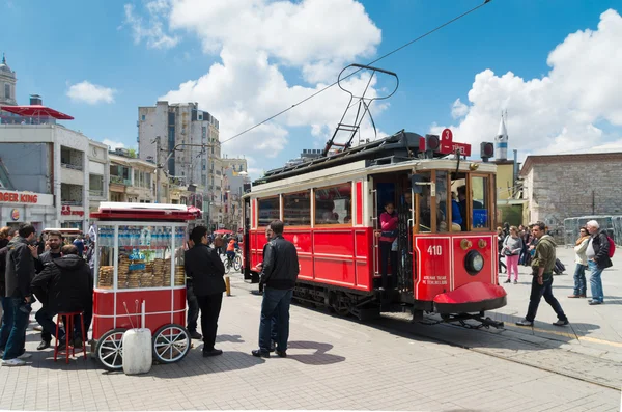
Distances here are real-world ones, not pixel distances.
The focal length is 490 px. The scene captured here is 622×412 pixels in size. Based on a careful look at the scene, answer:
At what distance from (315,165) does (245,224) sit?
4.70 meters

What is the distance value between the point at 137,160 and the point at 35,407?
159ft

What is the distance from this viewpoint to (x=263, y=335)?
6.87 m

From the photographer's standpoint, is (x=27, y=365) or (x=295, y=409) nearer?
(x=295, y=409)

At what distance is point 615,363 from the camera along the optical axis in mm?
6457

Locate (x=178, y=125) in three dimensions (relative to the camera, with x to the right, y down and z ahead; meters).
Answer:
(-20.63, -12.62, 76.56)

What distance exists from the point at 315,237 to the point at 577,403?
602 cm

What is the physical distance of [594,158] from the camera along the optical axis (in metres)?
34.4

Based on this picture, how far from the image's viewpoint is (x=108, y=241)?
6.50 metres

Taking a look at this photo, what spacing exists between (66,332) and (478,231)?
6.34m

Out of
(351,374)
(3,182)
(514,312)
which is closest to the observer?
(351,374)

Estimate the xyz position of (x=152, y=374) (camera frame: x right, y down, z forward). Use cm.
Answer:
(-195, 207, 606)

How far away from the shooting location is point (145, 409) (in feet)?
16.0

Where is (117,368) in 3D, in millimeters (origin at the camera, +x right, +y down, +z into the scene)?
(-2429, 2045, 6164)

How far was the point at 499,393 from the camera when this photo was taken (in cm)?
527

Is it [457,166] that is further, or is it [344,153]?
[344,153]

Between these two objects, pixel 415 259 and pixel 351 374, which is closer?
pixel 351 374

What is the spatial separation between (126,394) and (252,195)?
863 cm

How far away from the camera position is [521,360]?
21.7 ft

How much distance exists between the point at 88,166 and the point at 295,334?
37.4m

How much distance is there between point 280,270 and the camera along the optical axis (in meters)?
6.89

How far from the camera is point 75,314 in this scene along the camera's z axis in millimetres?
6668

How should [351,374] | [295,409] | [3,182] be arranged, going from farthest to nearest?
[3,182], [351,374], [295,409]
